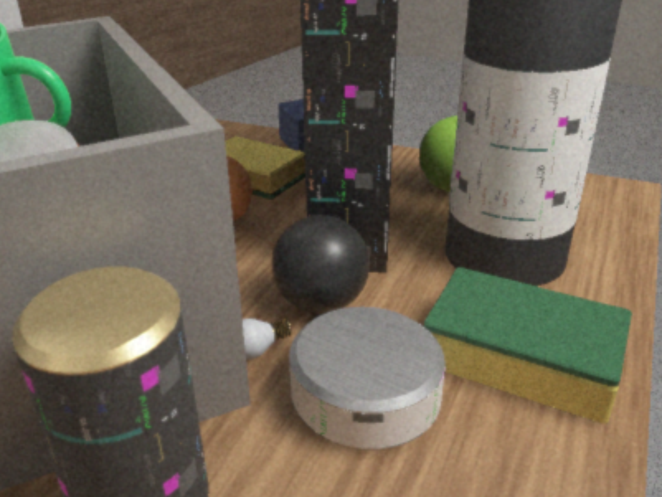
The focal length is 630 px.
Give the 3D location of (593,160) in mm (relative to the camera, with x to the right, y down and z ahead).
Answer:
(1047, -355, 2641)

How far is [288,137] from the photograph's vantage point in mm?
680

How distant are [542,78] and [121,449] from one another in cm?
30.9

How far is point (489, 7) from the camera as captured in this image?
1.249 feet

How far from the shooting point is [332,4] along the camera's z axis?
0.38 meters

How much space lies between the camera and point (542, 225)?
43.8cm

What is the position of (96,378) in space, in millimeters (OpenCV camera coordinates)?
(-84, 47, 220)

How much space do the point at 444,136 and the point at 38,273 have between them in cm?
38.2

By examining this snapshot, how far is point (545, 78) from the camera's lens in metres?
0.38

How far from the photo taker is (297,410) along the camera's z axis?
35.2 centimetres

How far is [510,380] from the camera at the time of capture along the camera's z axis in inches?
14.53

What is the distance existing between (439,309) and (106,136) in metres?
0.33

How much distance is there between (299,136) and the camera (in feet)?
2.13

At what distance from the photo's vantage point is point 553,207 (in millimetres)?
432

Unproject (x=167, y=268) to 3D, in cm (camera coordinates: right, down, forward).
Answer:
(-7.9, 1.0, 29.6)
